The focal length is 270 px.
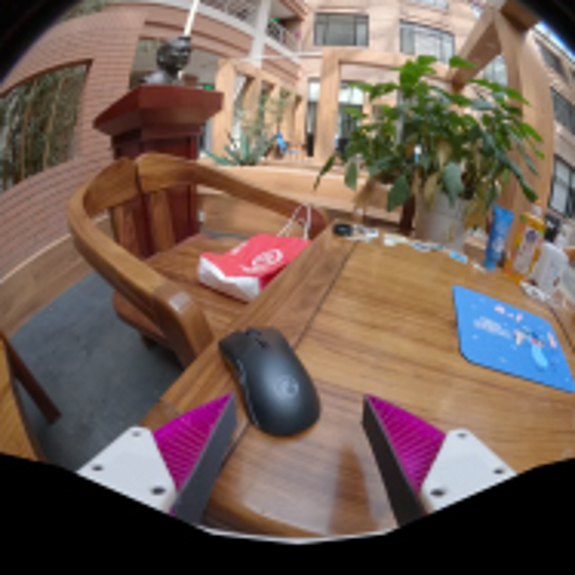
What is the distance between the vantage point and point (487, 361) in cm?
26.1

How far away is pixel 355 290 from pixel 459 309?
0.573ft

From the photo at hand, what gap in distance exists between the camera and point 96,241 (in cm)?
43.3

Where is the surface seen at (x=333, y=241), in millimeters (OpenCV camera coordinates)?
(95, -97, 549)

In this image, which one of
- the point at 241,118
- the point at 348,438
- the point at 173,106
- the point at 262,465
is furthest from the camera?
the point at 241,118

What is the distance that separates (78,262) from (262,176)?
1.61 metres

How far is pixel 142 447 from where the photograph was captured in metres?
0.08

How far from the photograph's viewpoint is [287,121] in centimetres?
621.8

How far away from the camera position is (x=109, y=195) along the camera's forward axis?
2.145 ft

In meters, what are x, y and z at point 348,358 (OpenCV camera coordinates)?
(0.065, 0.074, 0.272)

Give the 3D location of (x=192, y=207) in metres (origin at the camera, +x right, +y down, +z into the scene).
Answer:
(-0.648, -0.546, 1.693)

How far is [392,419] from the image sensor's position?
0.12m

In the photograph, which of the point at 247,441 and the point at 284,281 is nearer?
the point at 247,441

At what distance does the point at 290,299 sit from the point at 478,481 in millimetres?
313

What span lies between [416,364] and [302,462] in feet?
0.55

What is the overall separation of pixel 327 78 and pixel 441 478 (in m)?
5.33

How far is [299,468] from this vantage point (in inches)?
6.56

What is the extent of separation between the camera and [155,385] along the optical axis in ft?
2.75

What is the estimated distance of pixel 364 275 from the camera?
43.4 centimetres

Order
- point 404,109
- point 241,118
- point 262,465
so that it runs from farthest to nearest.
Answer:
point 241,118 → point 404,109 → point 262,465

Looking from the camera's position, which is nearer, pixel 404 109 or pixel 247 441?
pixel 247 441

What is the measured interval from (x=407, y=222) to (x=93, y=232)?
1363 mm
